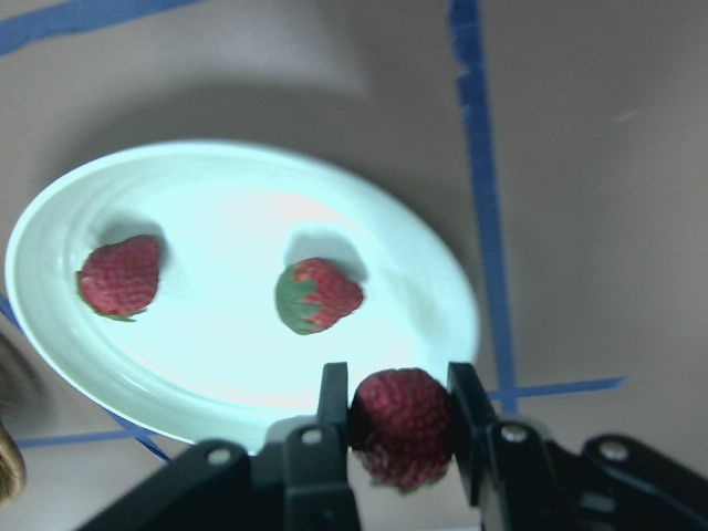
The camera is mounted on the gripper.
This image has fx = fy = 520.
(1) With the camera held level facing south, which way from centre lies the plate at 205,365, east or west?
Solution: east
(2) If this photo were printed and then turned round through a half circle, which side would the plate at 205,365 be on, right or left?
Solution: right
